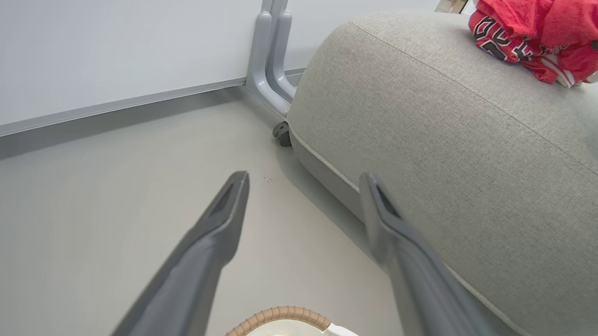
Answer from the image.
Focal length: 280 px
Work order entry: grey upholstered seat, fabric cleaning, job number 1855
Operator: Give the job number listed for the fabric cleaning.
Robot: 1855
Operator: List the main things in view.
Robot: Gripper fingers, grey upholstered furniture, red fabric, white panels, a caster, a round rim
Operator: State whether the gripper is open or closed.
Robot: The gripper is open.
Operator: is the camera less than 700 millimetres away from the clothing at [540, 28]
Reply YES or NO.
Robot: YES.
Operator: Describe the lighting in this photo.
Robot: The scene is brightly and evenly lit.
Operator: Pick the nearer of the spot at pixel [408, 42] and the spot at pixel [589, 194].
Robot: The spot at pixel [589, 194].
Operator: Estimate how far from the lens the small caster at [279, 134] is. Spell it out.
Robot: Six hundred forty-eight millimetres.
